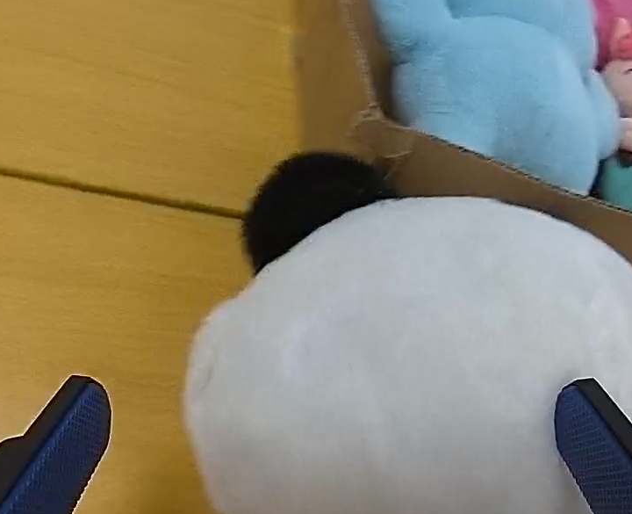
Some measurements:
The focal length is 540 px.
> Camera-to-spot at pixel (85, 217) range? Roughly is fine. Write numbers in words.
Twenty centimetres
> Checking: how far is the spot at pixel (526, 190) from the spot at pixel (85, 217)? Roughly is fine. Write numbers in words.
Eighteen centimetres
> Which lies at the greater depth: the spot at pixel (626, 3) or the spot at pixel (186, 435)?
The spot at pixel (626, 3)
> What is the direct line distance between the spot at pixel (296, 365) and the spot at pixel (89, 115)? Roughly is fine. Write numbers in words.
Eighteen centimetres
